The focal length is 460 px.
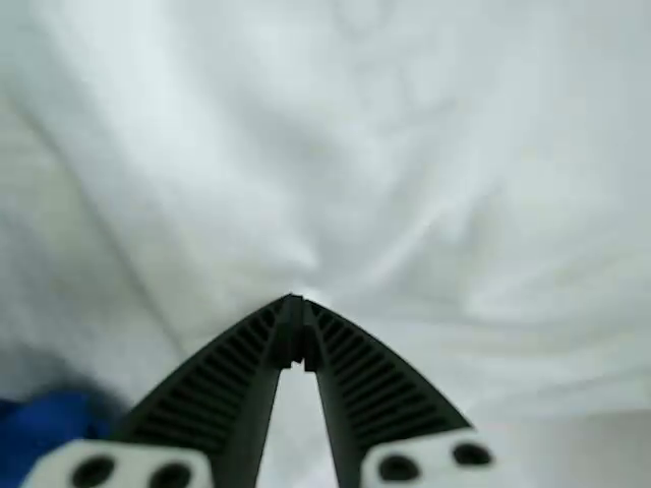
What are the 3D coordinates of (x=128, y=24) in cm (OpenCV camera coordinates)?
(-4.4, -4.9, 10.4)

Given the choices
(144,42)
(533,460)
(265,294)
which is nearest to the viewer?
(144,42)

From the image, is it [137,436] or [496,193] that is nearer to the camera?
[137,436]

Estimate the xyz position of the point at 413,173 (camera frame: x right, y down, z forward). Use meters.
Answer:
(0.023, -0.018, 0.118)

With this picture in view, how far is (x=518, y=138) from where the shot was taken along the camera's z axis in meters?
0.115

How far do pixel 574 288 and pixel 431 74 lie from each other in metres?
0.072

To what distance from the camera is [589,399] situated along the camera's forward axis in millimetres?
145

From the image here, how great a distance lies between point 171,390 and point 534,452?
0.125 meters

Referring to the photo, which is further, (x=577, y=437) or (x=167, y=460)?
(x=577, y=437)

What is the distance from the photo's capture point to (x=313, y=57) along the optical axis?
0.107 metres

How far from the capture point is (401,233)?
123mm

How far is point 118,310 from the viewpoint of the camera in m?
0.134

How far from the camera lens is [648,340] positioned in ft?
0.447

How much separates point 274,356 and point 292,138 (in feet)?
0.175

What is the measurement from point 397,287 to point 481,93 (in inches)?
2.15

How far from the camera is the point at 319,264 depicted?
0.416ft

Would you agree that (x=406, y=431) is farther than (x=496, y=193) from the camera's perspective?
No

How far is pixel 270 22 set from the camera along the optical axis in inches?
4.06

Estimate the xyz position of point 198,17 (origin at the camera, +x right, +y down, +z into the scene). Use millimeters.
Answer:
(-28, -51, 104)

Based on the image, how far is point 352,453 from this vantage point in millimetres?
79

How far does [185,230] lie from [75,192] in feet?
0.095

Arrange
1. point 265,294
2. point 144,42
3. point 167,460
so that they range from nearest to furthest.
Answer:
point 167,460 → point 144,42 → point 265,294

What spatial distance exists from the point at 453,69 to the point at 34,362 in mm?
146
